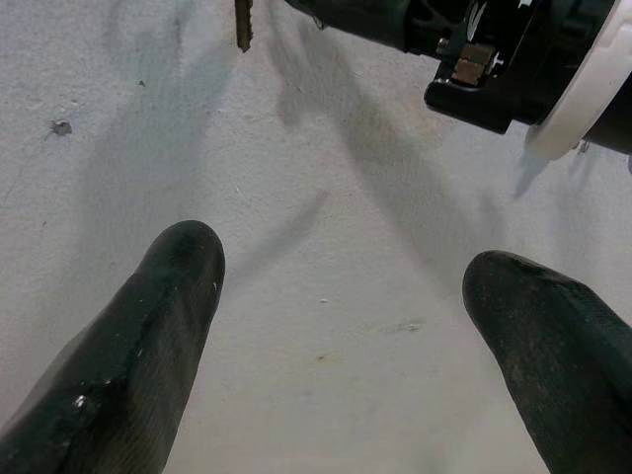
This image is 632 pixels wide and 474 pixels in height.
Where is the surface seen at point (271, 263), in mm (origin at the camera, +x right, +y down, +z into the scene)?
(-31, 17, 251)

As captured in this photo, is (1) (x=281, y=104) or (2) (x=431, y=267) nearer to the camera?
(1) (x=281, y=104)

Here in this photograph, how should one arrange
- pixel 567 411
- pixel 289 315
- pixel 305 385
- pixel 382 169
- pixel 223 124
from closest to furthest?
pixel 567 411, pixel 223 124, pixel 382 169, pixel 289 315, pixel 305 385

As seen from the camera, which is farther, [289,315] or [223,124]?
[289,315]

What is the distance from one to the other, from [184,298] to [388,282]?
8.83 inches

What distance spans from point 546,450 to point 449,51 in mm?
97

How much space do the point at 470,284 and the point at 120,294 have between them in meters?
0.079

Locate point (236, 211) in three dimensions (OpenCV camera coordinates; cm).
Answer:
(-4.7, -1.4, 22.7)

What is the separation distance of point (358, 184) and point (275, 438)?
0.240 metres

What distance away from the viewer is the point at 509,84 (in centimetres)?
10.8

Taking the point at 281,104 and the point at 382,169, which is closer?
the point at 281,104

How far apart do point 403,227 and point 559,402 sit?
0.199 m

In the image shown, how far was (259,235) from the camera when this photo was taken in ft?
0.784

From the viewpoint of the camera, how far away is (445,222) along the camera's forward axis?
26.9 cm

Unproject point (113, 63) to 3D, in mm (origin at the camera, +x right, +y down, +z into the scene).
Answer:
(-91, -76, 174)

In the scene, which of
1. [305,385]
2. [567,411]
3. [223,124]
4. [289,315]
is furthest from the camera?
[305,385]

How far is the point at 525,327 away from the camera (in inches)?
3.03

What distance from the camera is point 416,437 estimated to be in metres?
0.403

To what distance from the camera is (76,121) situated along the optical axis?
7.16 inches

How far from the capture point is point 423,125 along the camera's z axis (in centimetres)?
22.8

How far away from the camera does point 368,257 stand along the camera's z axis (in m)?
0.269

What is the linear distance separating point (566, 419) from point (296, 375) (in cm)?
26.3

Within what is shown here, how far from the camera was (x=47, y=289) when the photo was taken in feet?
0.723
